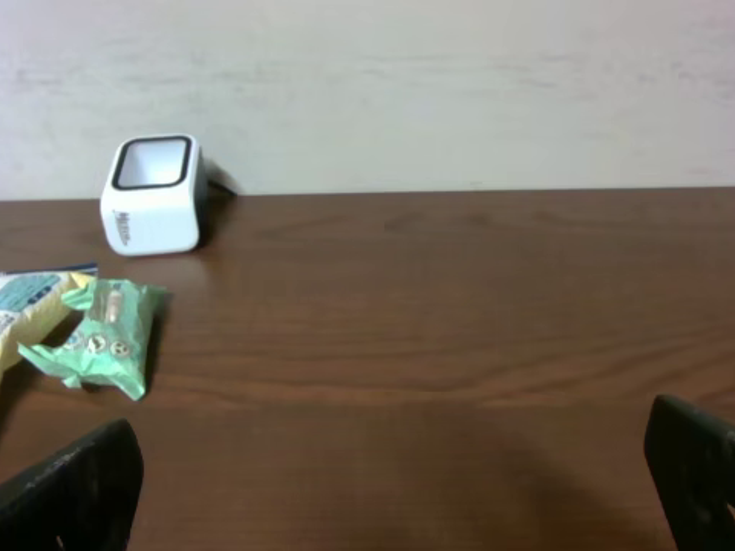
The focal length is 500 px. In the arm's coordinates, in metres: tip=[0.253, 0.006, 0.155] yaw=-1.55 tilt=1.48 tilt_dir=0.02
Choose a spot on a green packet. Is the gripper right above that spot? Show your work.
Green packet: at (100, 358)
Spot straight below the gripper: below the picture
Error right in the picture ≈ -0.187 m
Error up in the picture ≈ 0.188 m
Picture right, in the arm's axes = (cos(yaw), sin(yaw)) = (cos(-1.55), sin(-1.55)) = (0.021, -1.000)
Picture up, in the arm's axes = (-sin(yaw), cos(yaw)) = (1.000, 0.021)
Move = error right × picture right + error up × picture up = -0.187 × (0.021, -1.000) + 0.188 × (1.000, 0.021) = (0.184, 0.191) m
Goal = tip + move = (0.253, 0.006) + (0.184, 0.191) = (0.437, 0.197) m
Distance to move = √(0.184² + 0.191²) = 0.265 m
Lined up (within 0.02 m)? 0.265 ≥ 0.02, so no
